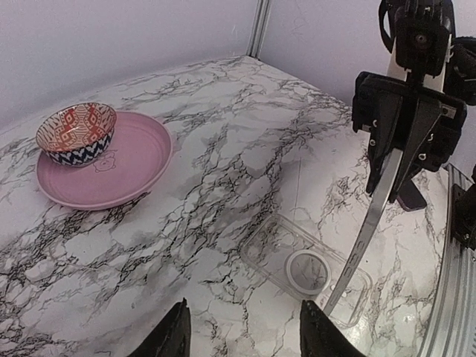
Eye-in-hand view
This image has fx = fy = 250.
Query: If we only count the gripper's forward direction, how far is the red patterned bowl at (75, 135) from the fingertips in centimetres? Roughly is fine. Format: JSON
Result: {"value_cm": 26}
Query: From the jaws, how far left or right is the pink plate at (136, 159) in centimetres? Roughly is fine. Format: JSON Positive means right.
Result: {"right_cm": -15}
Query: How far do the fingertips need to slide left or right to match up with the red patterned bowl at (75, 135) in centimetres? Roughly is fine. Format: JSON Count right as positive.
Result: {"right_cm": -25}
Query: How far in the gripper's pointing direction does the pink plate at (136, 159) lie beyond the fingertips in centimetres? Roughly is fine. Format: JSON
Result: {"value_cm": 25}
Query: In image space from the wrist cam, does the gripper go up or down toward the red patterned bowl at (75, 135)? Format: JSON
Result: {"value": "up"}
